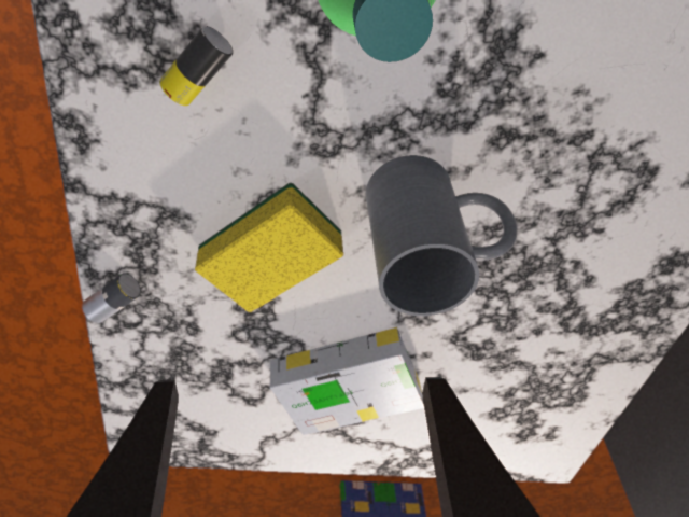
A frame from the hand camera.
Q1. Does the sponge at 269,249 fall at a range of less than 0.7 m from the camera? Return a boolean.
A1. True

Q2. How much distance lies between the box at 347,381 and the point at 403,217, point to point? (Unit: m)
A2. 0.241 m

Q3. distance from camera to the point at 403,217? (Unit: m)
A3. 0.457 m

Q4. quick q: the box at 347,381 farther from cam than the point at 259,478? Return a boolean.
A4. False

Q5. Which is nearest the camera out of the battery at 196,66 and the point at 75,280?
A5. The battery at 196,66

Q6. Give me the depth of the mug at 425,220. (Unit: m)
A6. 0.448 m

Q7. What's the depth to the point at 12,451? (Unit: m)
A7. 2.314 m

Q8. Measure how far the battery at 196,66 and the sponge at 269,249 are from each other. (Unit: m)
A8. 0.161 m

